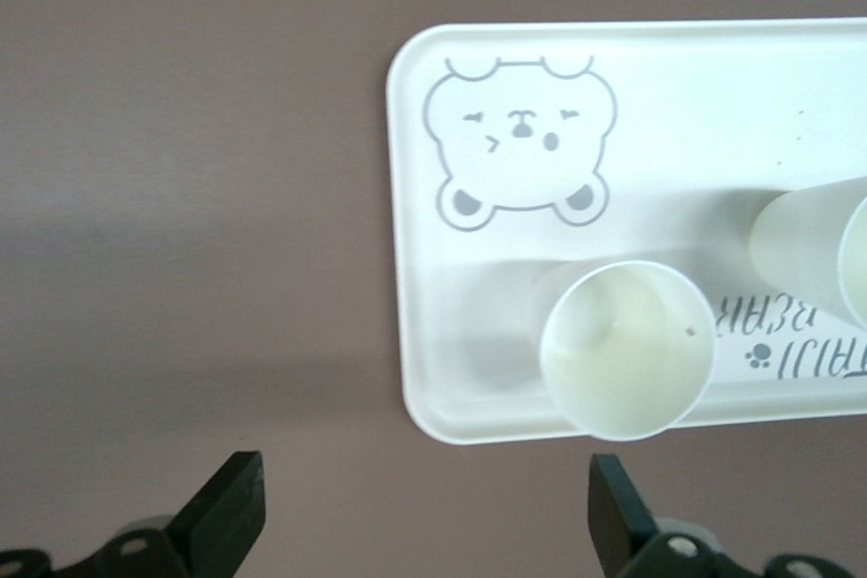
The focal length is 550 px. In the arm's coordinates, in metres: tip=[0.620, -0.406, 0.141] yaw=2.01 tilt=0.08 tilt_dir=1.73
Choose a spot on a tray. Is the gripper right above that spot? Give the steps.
Tray: at (549, 143)
Going straight down, the gripper lands at: (422, 359)
Offset right in the image ≈ 0.071 m
Offset up in the image ≈ 0.116 m
Image right, in the arm's axes = (cos(yaw), sin(yaw)) = (cos(2.01), sin(2.01)) = (-0.425, 0.905)
Image up, in the arm's axes = (-sin(yaw), cos(yaw)) = (-0.905, -0.425)
Move = offset right × image right + offset up × image up = 0.071 × (-0.425, 0.905) + 0.116 × (-0.905, -0.425) = (-0.135, 0.015) m
Goal = tip + move = (0.620, -0.406) + (-0.135, 0.015) = (0.485, -0.391) m
Length of the move = √((-0.135)² + 0.015²) = 0.136 m
Lined up (within 0.02 m)? 0.136 ≥ 0.02, so no
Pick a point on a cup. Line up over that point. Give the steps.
Cup: at (832, 246)
Going straight down, the gripper lands at: (422, 359)
Offset right in the image ≈ 0.180 m
Offset up in the image ≈ 0.063 m
Image right, in the arm's axes = (cos(yaw), sin(yaw)) = (cos(2.01), sin(2.01)) = (-0.425, 0.905)
Image up, in the arm's axes = (-sin(yaw), cos(yaw)) = (-0.905, -0.425)
Move = offset right × image right + offset up × image up = 0.180 × (-0.425, 0.905) + 0.063 × (-0.905, -0.425) = (-0.134, 0.136) m
Goal = tip + move = (0.620, -0.406) + (-0.134, 0.136) = (0.486, -0.270) m
Length of the move = √((-0.134)² + 0.136²) = 0.191 m
Lined up before the move (within 0.02 m)? 0.191 ≥ 0.02, so no
